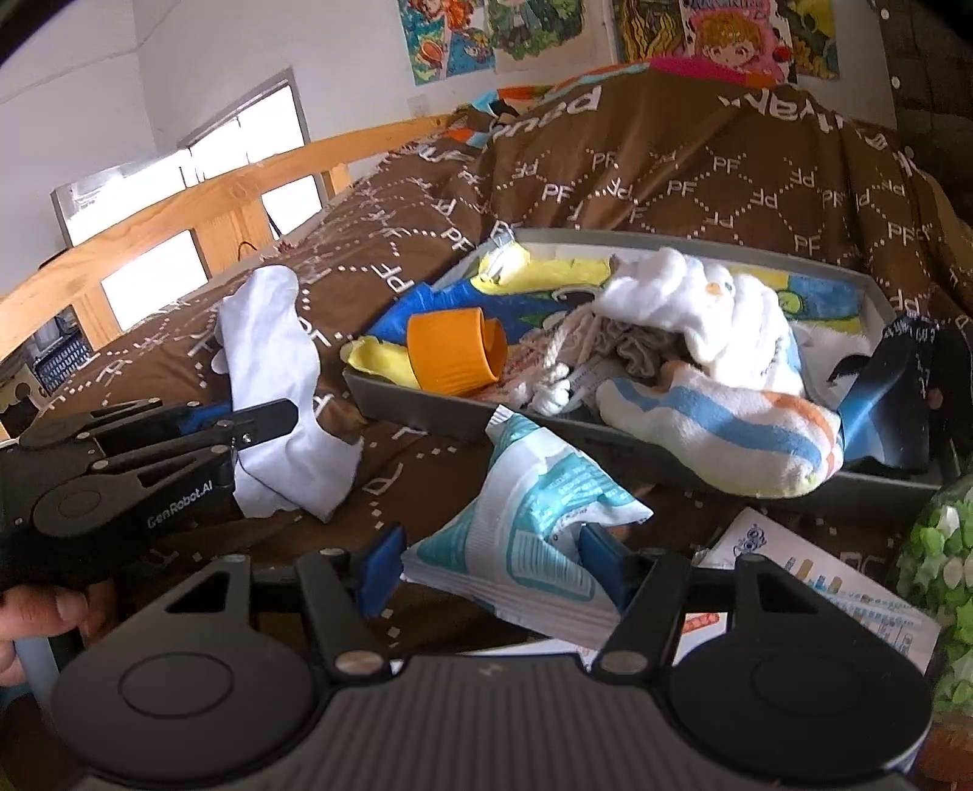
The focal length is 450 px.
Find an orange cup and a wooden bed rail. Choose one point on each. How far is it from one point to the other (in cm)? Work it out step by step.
Orange cup: pixel (453, 353), depth: about 22.9 cm
Wooden bed rail: pixel (201, 207), depth: about 44.3 cm
Offset across the image: about 43.0 cm
Depth offset = 44.3 - 22.9 = 21.4 cm
Straight-line distance = sqrt(offset across the image^2 + depth offset^2) = sqrt(43.0^2 + 21.4^2) = 48.0 cm
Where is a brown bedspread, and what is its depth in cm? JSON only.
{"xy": [700, 182], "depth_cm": 42.8}
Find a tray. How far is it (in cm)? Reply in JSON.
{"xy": [463, 420], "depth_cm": 24.2}
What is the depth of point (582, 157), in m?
0.481
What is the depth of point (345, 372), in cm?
27.3
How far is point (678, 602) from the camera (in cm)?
7.1
